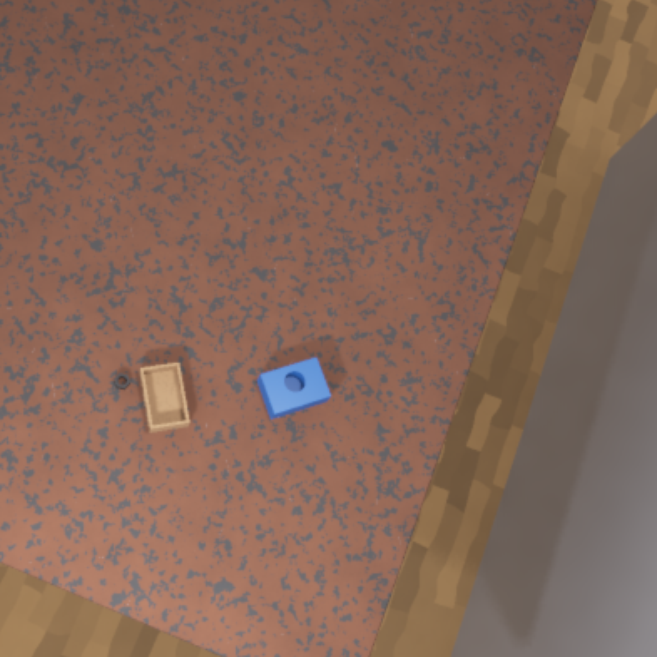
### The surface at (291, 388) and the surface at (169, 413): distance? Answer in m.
0.145 m

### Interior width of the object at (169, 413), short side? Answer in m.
0.038 m

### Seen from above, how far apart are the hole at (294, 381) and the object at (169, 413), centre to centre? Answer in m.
0.148 m

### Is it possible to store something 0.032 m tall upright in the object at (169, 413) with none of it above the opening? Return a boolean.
False

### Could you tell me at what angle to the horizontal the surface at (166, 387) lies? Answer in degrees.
0 degrees

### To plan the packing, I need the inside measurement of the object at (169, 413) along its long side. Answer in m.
0.064 m

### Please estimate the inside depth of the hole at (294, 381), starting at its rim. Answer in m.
0.024 m

